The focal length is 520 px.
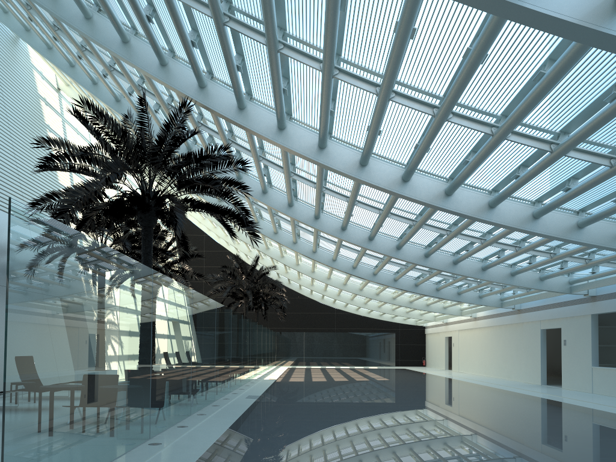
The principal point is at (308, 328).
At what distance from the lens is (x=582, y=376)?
17963 mm

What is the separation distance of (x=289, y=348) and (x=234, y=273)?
12.5 meters

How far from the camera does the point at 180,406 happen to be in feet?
33.1

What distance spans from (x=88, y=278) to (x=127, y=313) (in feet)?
4.37

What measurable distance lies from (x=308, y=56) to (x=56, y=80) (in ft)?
66.2

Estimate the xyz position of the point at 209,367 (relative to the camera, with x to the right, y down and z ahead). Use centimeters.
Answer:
(-244, 97, 1295)

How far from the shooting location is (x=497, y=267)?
56.3 ft

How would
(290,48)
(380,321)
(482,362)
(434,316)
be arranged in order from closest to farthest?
(290,48) → (482,362) → (434,316) → (380,321)

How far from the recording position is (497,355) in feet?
85.6

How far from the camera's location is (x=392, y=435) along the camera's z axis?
890 cm

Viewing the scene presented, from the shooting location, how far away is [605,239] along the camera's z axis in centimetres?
1108

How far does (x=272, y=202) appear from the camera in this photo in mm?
17237

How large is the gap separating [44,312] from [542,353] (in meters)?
20.3

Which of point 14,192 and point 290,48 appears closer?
point 290,48

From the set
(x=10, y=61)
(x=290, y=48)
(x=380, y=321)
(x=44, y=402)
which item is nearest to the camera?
(x=44, y=402)

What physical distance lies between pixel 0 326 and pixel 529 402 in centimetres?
1517

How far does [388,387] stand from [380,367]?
64.4 feet

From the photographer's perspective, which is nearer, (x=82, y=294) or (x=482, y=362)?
(x=82, y=294)

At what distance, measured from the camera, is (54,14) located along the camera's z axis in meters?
11.3

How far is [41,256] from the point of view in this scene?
4781 mm

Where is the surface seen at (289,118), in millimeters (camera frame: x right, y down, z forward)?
(-397, -4539, 11346)

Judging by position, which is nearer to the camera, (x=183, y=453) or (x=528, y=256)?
(x=183, y=453)

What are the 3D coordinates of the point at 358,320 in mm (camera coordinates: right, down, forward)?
(4069, -614, 41987)
